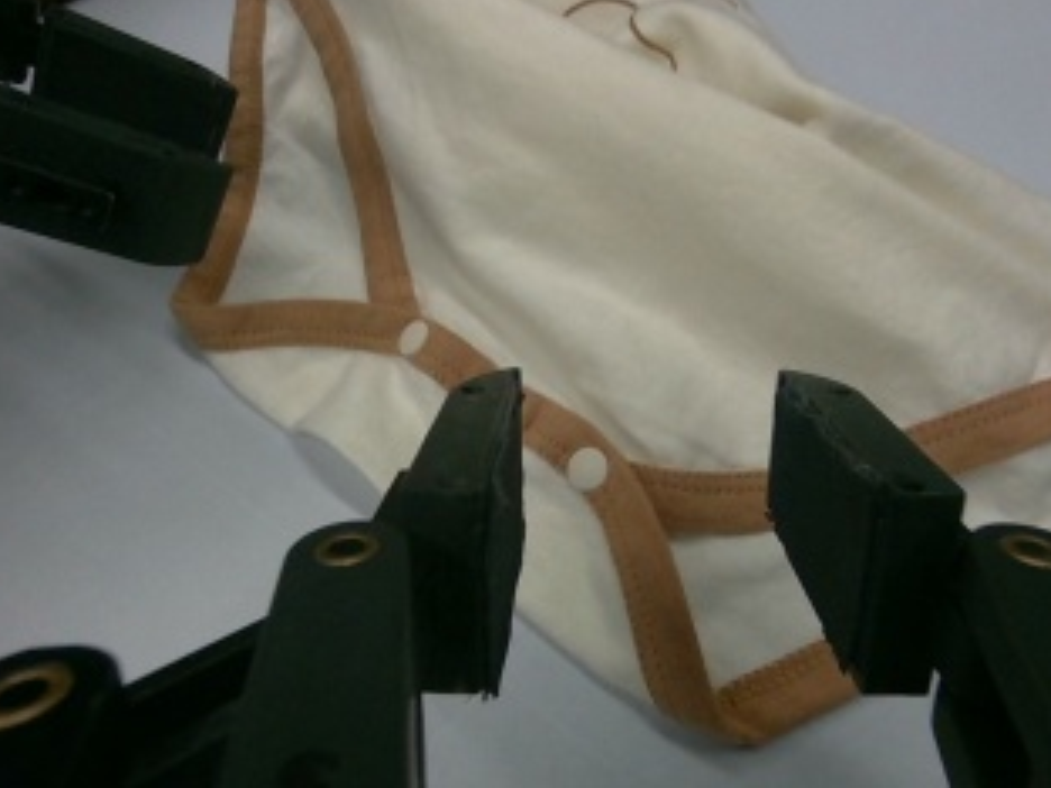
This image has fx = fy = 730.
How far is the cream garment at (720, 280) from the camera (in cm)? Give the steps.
Physical size ≈ 12.4 cm
Endpoints: (522, 607), (833, 94)
Apparent size = √((833 − 522)² + (607 − 94)²) = 600 px
Depth = focal length × physical size / apparent size = 730 × 12.4 / 600 = 15.1 cm
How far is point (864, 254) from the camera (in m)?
0.146
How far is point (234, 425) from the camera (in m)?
0.174
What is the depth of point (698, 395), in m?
0.163
